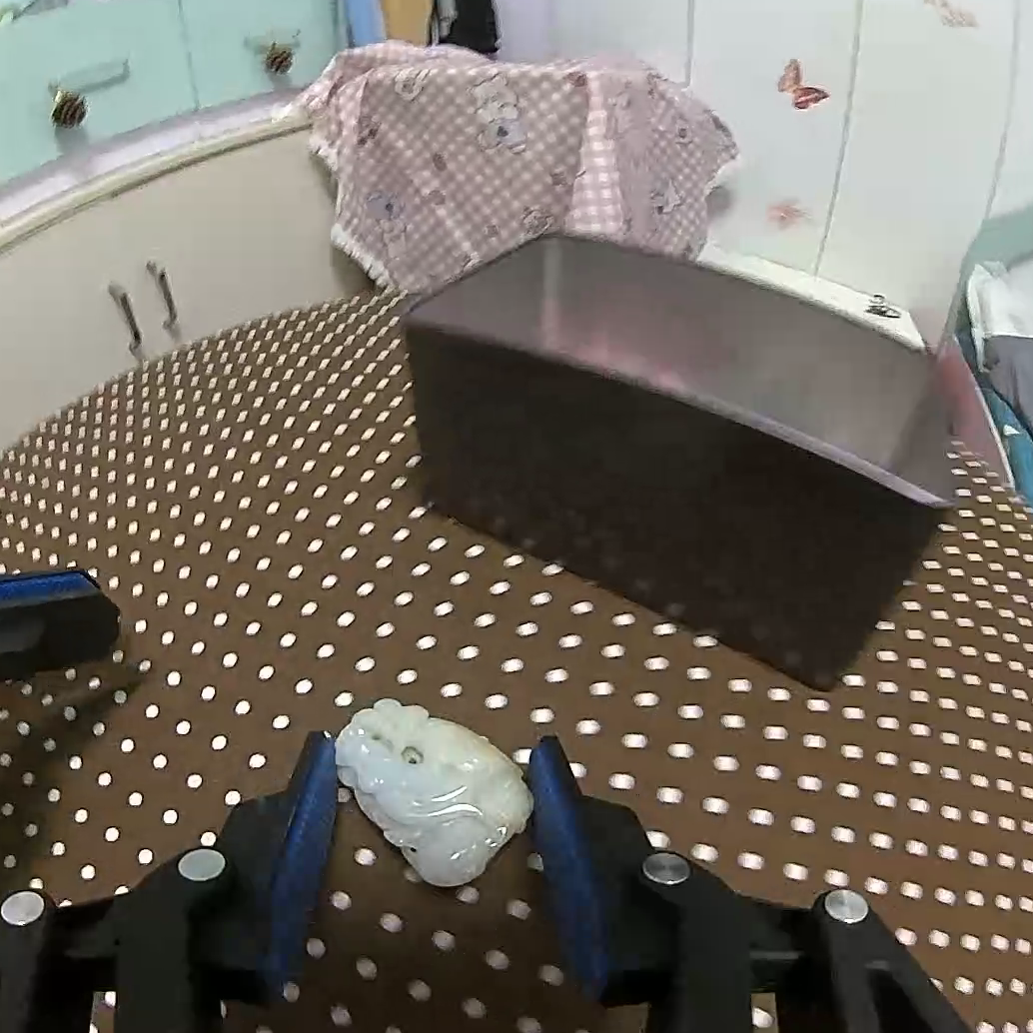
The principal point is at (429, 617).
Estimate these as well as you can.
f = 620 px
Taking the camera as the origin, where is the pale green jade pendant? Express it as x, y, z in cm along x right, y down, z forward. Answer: (0.0, 3.9, 11.1)
